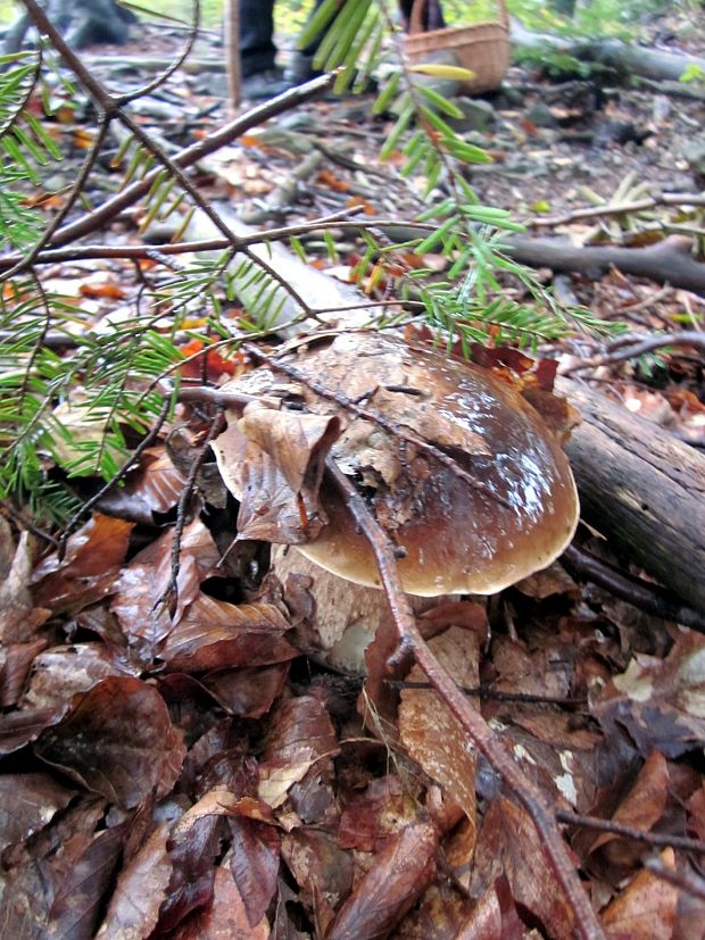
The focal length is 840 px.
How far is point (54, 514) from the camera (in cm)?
41.0
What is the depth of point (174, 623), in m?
0.383
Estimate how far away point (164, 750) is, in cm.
34.2
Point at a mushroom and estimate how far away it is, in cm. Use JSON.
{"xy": [422, 466], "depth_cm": 33.6}
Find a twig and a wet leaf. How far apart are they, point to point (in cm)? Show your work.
Twig: at (375, 419), depth ≈ 31.2 cm
Wet leaf: at (440, 724), depth ≈ 35.6 cm
Gap in the image plane ≈ 12.9 cm
Depth gap = 35.6 − 31.2 = 4.4 cm
Straight-line distance = √(gap in the image plane² + depth gap²) = √(12.9² + 4.4²) = 13.6 cm
